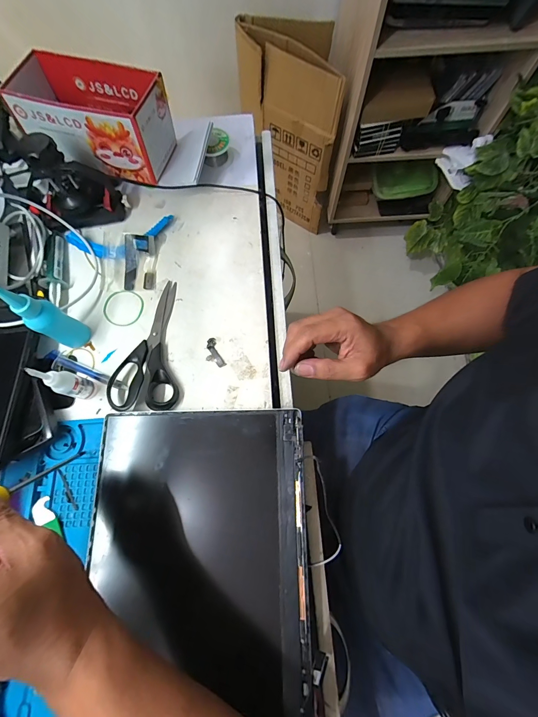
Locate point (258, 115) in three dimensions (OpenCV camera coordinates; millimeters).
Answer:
(-32, -785, 1017)

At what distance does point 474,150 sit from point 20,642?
120.3 cm

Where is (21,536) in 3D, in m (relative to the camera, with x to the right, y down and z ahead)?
(-0.173, 0.124, 0.221)

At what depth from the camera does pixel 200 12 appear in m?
0.949

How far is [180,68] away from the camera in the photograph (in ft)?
3.697

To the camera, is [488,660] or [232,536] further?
[232,536]

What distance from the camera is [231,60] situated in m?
1.089

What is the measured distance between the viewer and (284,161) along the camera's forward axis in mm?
1108

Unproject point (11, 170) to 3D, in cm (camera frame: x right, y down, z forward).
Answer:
(-35.8, -26.2, 43.9)

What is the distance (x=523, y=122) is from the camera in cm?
72.8

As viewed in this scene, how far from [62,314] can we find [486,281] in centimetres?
53.7

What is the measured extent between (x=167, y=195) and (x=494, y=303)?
18.72 inches

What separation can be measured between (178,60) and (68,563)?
1.482 meters

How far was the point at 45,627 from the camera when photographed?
0.663 feet

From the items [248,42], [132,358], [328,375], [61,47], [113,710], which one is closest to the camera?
[113,710]

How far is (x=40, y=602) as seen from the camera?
0.203 m

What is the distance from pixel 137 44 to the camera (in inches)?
41.03

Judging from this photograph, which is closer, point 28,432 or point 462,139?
point 28,432

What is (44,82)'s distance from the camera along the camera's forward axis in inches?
17.48

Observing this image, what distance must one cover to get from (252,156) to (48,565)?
545 mm

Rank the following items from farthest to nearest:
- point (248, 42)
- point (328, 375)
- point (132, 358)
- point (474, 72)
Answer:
point (248, 42), point (474, 72), point (132, 358), point (328, 375)

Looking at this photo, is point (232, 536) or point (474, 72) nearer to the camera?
point (232, 536)

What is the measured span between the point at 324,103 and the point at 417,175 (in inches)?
15.70
